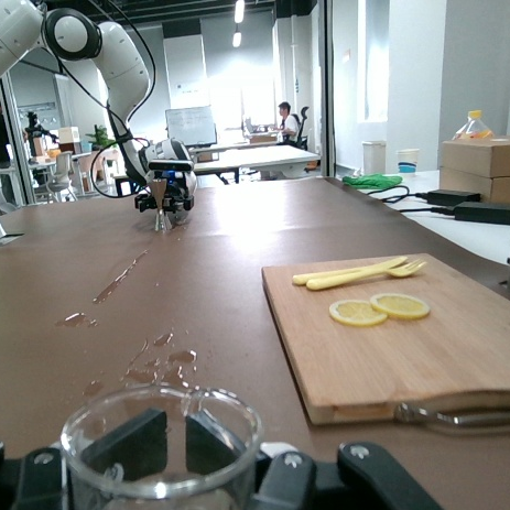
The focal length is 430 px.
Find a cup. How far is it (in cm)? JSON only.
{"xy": [91, 473], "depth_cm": 9.5}
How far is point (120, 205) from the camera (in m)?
1.439
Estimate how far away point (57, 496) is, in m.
0.100
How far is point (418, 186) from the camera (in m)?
1.255
